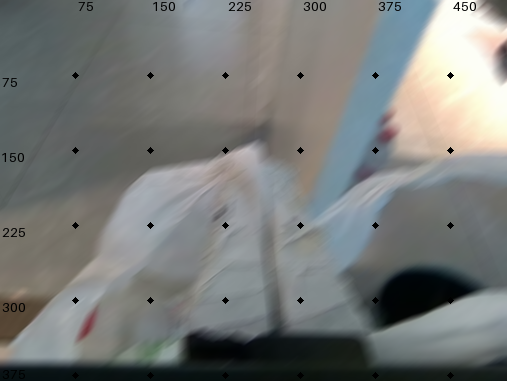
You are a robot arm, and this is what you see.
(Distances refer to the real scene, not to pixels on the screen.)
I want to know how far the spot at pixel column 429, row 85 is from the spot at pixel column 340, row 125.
Around 123.8 cm.
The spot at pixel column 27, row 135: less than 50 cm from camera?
No.
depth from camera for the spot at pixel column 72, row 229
Around 80.1 cm.
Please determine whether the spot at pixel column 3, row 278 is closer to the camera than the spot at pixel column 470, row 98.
Yes.
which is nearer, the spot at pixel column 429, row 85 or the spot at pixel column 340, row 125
The spot at pixel column 340, row 125.
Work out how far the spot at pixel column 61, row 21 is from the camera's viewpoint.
Around 138.5 cm.
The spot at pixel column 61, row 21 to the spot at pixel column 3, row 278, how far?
Around 116.3 cm.
